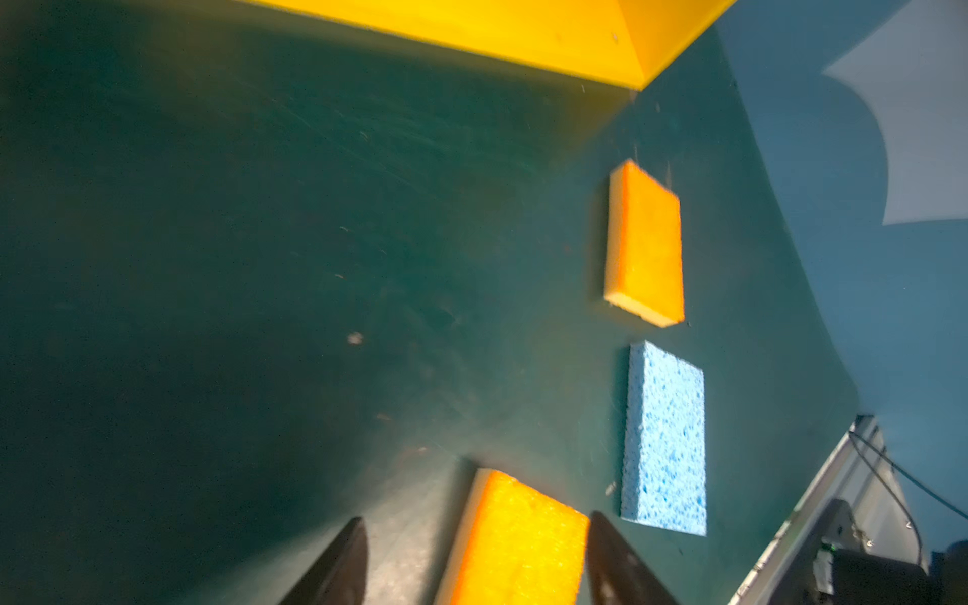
Q: Moving right, would the light blue sponge located at [663, 473] be retreating from the gripper?
A: Yes.
Q: To move away from the orange sponge located at [643, 261], should the gripper go up or down in the image?
A: down
Q: Can you tell if your hand is to the left of the orange sponge located at [643, 261]?
A: Yes.
Q: To reach the orange sponge located at [643, 261] in this image, which way should the light blue sponge located at [663, 473] go vertically?
A: up
Q: Quick check: if the gripper pushes 24 cm straight ahead, do the fingertips stop short of the light blue sponge located at [663, 473]?
A: No.
